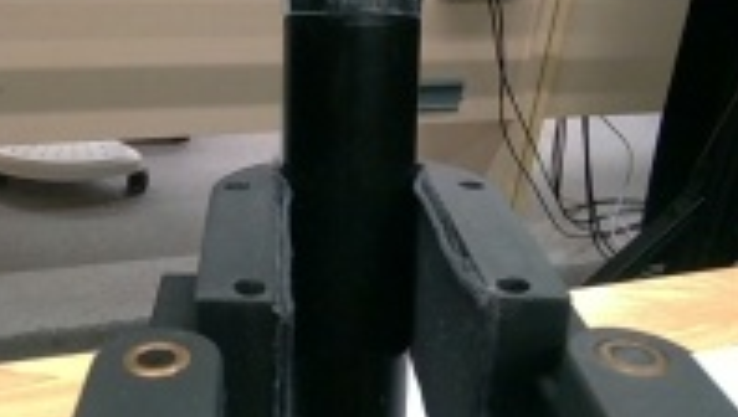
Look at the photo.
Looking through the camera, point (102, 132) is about 1.38 m away.
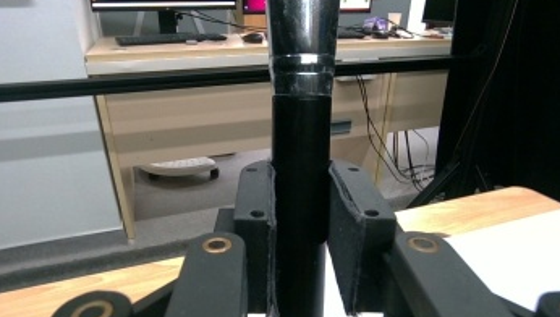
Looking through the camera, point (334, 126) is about 1.61 m away.
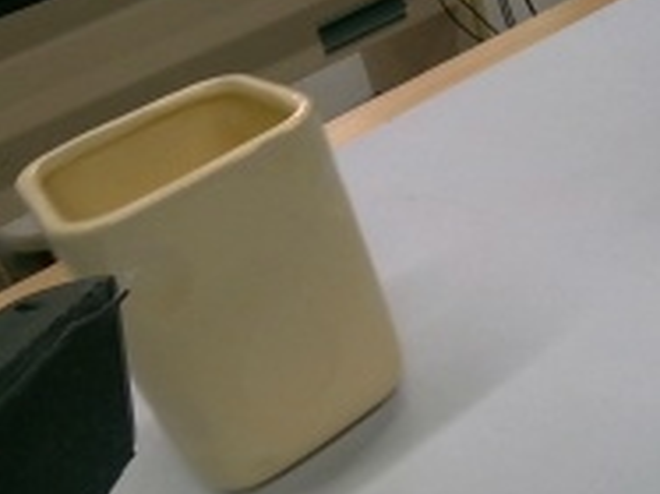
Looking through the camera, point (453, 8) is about 1.75 m away.
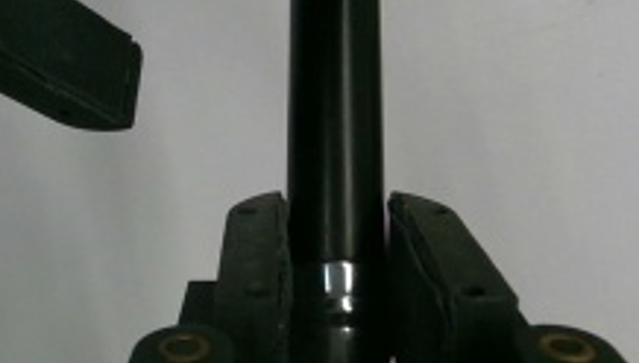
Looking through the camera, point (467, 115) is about 0.29 m away.
